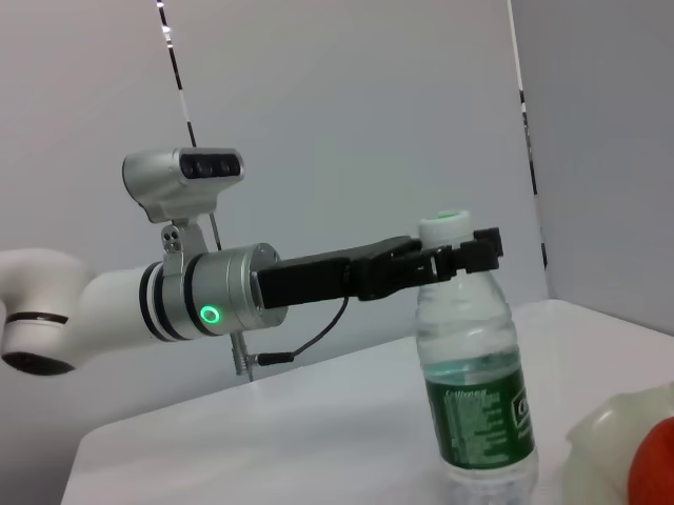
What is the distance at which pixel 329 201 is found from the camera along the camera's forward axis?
2.492 ft

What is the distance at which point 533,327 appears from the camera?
2.419ft

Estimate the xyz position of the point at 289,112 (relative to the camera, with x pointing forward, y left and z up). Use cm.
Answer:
(73.3, 6.3, 16.3)

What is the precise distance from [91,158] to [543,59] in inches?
20.30

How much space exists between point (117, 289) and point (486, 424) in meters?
0.27

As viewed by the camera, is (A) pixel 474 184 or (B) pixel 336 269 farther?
(A) pixel 474 184

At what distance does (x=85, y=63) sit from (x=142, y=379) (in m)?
0.35

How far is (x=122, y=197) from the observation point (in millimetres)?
708

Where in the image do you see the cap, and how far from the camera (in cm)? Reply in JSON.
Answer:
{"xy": [442, 223], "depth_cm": 38.1}

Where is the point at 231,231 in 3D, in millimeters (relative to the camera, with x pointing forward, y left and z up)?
(741, 131, 25)

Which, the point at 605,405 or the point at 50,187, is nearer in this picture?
the point at 605,405

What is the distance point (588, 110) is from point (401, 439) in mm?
400

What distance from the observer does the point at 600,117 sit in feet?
2.19

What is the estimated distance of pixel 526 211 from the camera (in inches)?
32.11

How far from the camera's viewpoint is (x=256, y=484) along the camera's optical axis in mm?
516

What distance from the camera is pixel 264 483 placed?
515mm

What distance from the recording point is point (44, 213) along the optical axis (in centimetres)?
69.1

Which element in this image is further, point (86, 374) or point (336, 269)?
point (86, 374)
